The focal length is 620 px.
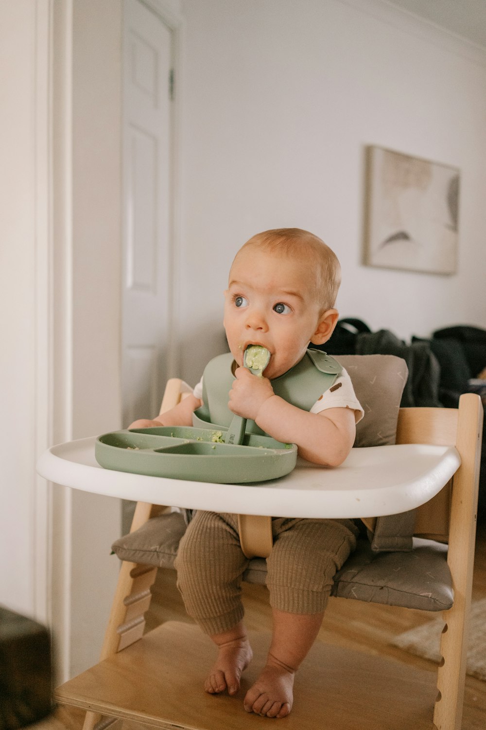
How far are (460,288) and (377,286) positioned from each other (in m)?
0.88

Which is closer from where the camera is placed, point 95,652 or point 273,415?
point 273,415

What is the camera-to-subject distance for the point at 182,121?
2541mm

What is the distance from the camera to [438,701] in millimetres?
833

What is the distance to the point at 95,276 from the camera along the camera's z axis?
135cm

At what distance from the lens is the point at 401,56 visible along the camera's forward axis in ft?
11.7

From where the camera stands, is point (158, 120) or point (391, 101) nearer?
point (158, 120)

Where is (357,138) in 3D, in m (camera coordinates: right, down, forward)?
(0.61, -1.21, 3.34)

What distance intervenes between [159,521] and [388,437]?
0.41m

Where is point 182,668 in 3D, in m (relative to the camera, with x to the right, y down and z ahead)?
(-0.10, 0.47, 0.98)

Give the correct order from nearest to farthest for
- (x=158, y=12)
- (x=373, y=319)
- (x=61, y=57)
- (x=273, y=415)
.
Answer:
(x=273, y=415) → (x=61, y=57) → (x=158, y=12) → (x=373, y=319)

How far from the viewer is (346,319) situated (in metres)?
2.87

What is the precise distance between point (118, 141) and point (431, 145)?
2.91 m

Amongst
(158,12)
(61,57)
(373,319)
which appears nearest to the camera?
(61,57)

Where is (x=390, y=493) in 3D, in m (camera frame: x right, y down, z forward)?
(0.14, 0.13, 0.61)

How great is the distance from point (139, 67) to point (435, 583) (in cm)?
214

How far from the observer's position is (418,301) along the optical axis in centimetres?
375

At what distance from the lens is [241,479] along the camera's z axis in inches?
24.8

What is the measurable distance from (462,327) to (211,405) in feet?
9.86

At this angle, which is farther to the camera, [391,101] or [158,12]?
[391,101]

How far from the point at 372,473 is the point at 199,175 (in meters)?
2.14

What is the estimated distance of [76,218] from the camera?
129 cm

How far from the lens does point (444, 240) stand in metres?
3.83
